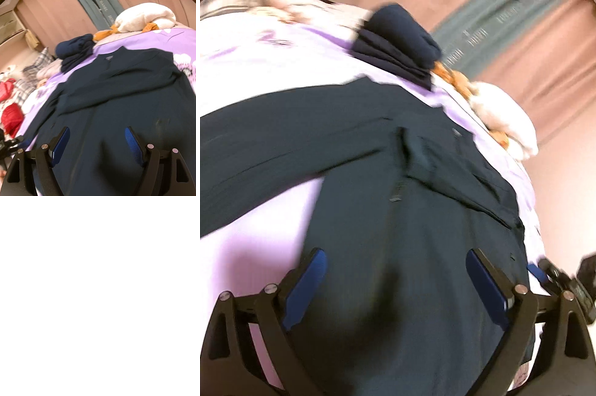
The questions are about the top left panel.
- Looking at this photo, what's the depth of the spot at pixel [100, 160] in millimeters?
= 147
- Looking at this photo, what's the depth of the spot at pixel [108, 158] in millimeters?
= 144
- Looking at this photo, what's the depth of the spot at pixel [113, 95] in millimeters?
= 230
